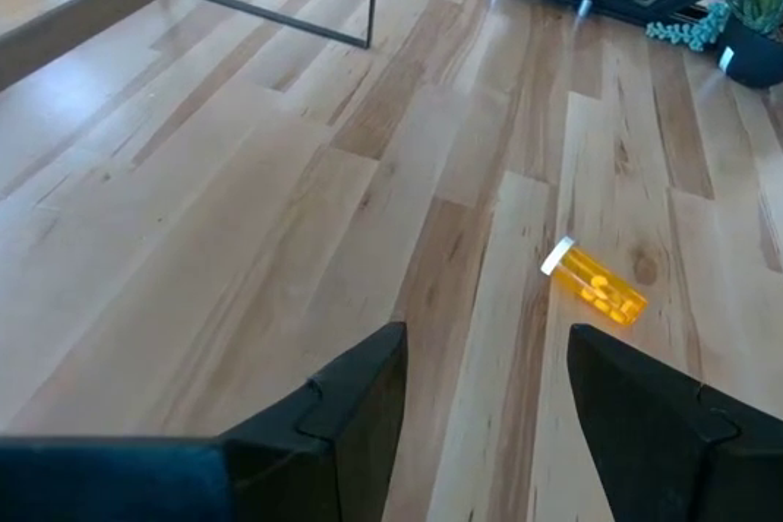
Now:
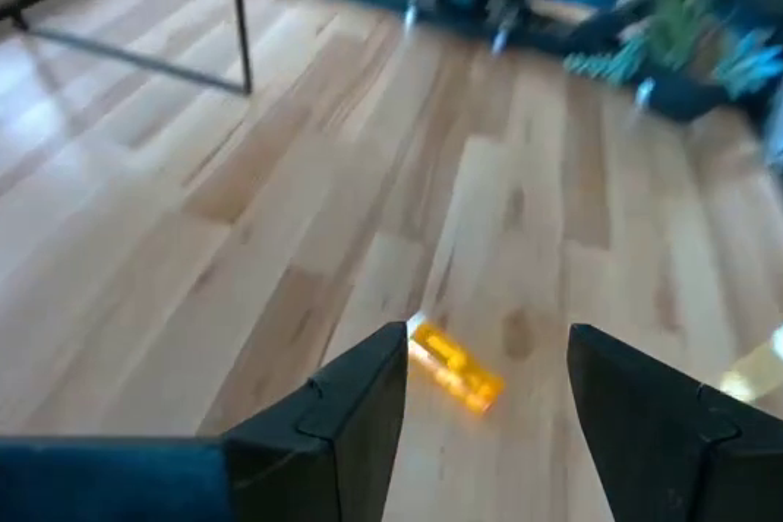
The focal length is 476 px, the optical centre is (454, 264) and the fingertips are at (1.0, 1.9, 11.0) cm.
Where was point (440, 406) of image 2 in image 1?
[586, 319]
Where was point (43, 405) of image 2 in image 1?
[250, 309]
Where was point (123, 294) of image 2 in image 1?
[300, 214]
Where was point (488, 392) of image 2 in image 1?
[632, 307]
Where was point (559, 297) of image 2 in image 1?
[672, 236]
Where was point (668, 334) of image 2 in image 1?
[773, 272]
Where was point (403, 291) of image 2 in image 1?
[538, 223]
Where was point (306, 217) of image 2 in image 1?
[441, 156]
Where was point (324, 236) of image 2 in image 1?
[459, 173]
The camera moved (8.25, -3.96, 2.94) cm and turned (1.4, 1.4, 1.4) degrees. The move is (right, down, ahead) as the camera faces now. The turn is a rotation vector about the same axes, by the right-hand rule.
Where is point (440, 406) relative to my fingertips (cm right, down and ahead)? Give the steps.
Match in image 1: (586, 319)
Lens distortion: small
Corrected for the turn = (586, 319) rotated by (-1.4, -1.4, -1.4) degrees = (575, 327)
Shift in x = 575 - 440 = 135 px
Pixels from centre = 575 - 454 = 121 px
Depth = (focal length * move right - pixels from centre * move ahead) / shift = (476 * 8.25 - 121 * 2.94) / 135 = (3927 - 355.74) / 135 = 3571.26 / 135 = 26.5 cm
Right of the camera = (x - centre x) * depth / focal length = (440 - 454) * 26.5 / 476 = -0.8 cm
Down from the camera = (y - centre y) * depth / focal length = (406 - 264) * 26.5 / 476 = 7.9 cm
From the fingertips = (right, down, depth) - fingertips = (-0.8, 7.9, 26.5) - (1.0, 1.9, 11.0) = (-1.8, 6.0, 15.5) cm
Between the fingers? no
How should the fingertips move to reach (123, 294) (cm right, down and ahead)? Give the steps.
Match in image 1: (300, 214)
Lens distortion: small
Corrected for the turn = (300, 214) rotated by (-1.4, -1.4, -1.4) degrees = (286, 229)
Shift in x = 286 - 123 = 163 px
Pixels from centre = 286 - 454 = -168 px
Depth = (focal length * move right - pixels from centre * move ahead) / shift = (476 * 8.25 - (-168) * 2.94) / 163 = (3927 - (-493.92)) / 163 = 4420.92 / 163 = 27.1 cm
Right of the camera: about -19.1 cm
Down from the camera: about 1.8 cm
From the fingertips = (right, down, depth) - fingertips = (-19.1, 1.8, 27.1) - (1.0, 1.9, 11.0) = (-20.1, -0.1, 16.1) cm
Between the fingers? no
